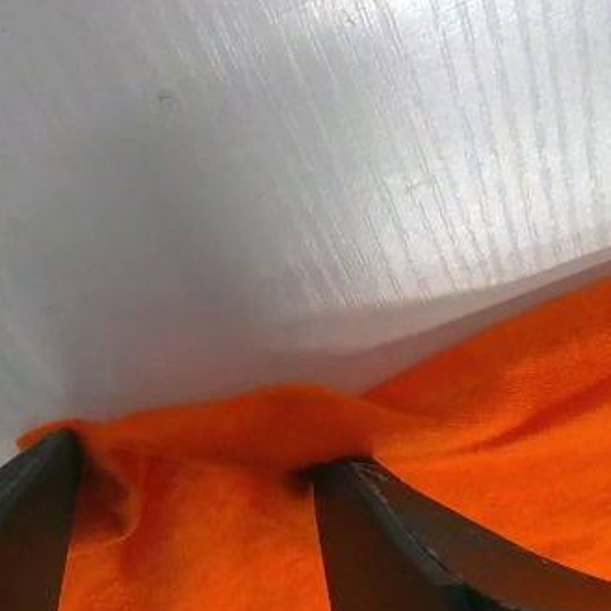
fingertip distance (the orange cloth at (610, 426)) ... 8.2 cm
